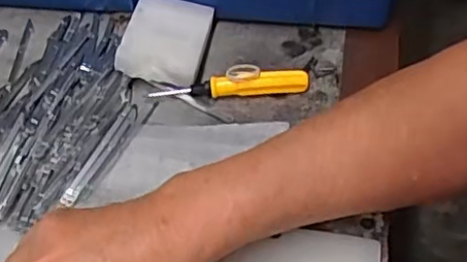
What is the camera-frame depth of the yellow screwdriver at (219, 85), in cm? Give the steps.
Opposite edges: (149, 93), (310, 83)
Actual size parallel to the image plane ≈ 11.7 cm
Size in the image = √((310 − 149)² + (93 − 83)²) = 161 px
Focal length ≈ 640 px
Depth = focal length × actual size / size in the image = 640 × 11.7 / 161 = 46.5 cm
